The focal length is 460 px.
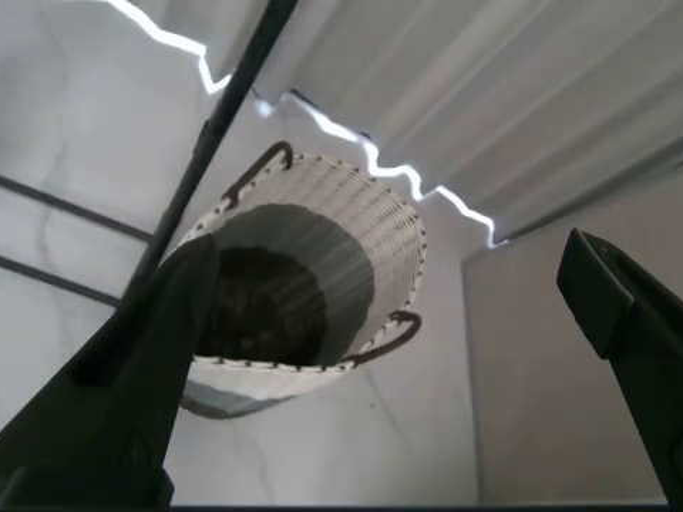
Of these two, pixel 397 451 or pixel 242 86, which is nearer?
pixel 242 86

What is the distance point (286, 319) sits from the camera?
1.09 meters

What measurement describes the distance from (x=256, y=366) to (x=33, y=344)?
0.52 meters

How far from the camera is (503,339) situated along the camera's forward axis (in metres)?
1.38

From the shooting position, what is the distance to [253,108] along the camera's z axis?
1396 millimetres

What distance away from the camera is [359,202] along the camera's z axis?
0.89 m

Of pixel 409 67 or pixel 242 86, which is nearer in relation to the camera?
pixel 242 86

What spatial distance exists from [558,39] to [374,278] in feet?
2.62

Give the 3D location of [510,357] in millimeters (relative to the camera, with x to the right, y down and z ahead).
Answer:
(494, 298, 1339)

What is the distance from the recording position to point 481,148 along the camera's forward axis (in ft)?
4.79

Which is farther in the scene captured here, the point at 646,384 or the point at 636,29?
the point at 636,29

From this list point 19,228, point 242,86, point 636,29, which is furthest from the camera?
point 636,29

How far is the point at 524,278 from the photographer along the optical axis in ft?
4.64

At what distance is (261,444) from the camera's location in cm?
98.4

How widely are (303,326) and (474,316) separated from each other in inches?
27.20

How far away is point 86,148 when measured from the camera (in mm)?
1064

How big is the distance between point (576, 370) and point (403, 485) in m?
0.53

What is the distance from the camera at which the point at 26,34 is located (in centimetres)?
109.3

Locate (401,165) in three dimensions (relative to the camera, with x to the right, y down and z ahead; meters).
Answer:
(0.210, -0.317, 1.606)

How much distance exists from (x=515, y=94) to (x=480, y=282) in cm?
60.3

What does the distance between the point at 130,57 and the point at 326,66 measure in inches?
20.91

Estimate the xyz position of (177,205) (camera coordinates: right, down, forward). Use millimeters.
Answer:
(-263, -82, 745)

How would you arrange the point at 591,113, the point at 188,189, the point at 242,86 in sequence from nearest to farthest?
the point at 242,86, the point at 188,189, the point at 591,113
